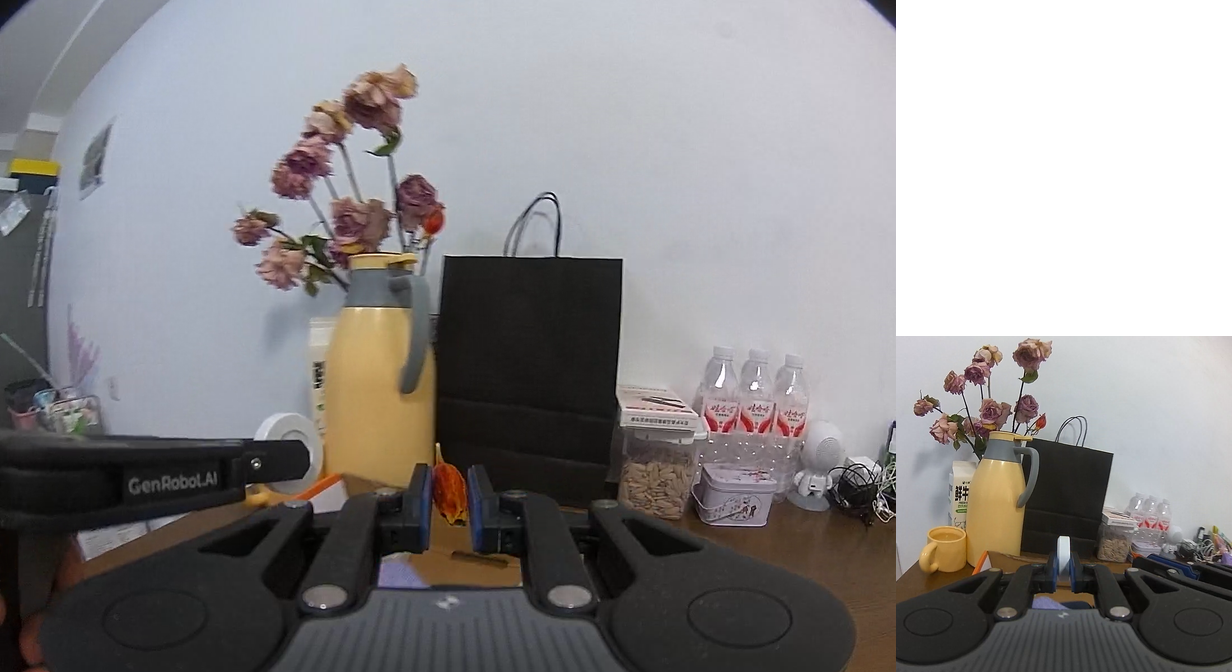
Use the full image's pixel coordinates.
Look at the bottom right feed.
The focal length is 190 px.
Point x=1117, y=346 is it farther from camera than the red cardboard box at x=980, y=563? yes
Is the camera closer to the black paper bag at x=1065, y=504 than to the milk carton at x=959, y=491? no
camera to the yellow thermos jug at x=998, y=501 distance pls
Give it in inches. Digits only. 15.1
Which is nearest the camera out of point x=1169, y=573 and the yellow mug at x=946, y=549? point x=1169, y=573
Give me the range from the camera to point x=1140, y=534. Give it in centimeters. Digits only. 66.2
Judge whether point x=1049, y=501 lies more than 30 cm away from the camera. yes
